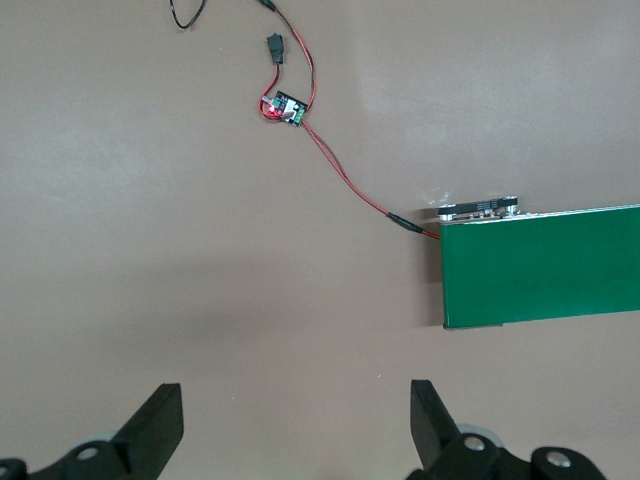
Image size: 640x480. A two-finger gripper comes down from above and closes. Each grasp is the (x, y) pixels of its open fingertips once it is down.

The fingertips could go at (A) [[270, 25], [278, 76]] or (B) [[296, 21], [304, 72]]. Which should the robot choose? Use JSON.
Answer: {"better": "A", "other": "misses"}

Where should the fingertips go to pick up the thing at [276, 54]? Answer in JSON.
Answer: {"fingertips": [[264, 55], [291, 46]]}

